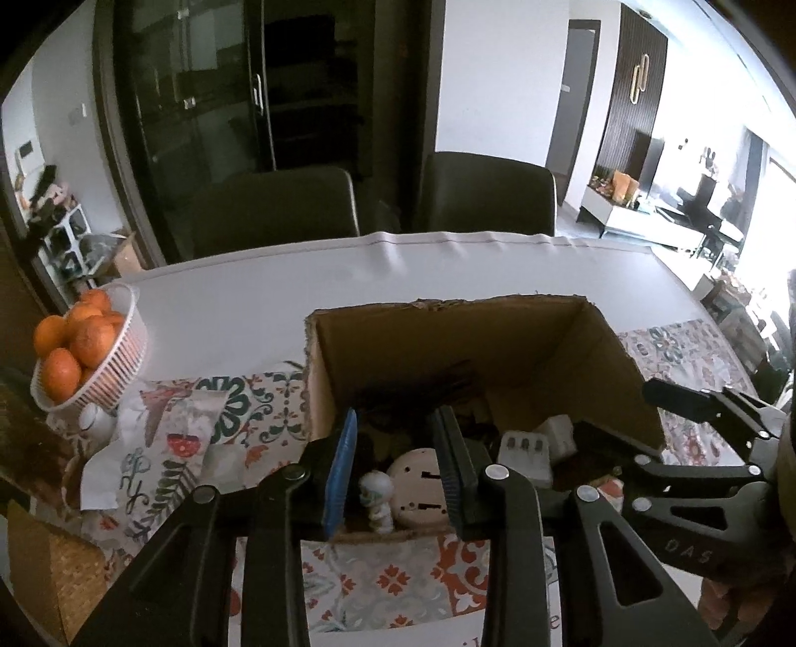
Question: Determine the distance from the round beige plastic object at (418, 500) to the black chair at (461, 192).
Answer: 70.8cm

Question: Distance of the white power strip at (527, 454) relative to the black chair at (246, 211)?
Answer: 62.8cm

